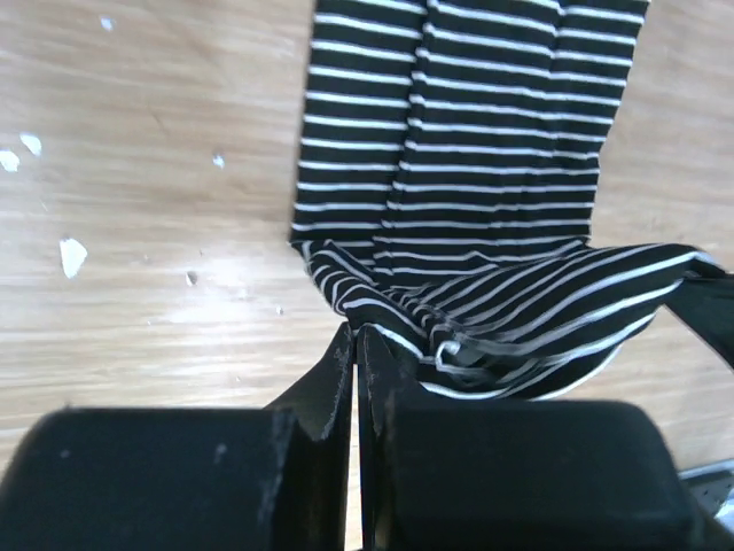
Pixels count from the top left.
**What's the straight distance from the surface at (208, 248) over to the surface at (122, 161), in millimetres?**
Close to 49 millimetres.

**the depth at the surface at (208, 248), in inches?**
Looks like 7.9 inches.

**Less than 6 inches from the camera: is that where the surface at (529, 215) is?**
nope

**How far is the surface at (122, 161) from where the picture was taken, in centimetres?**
Maybe 17.6 centimetres.

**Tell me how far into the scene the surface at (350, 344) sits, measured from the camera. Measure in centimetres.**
12.1 centimetres, roughly.

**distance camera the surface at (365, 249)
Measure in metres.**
I'd estimate 0.222 metres.

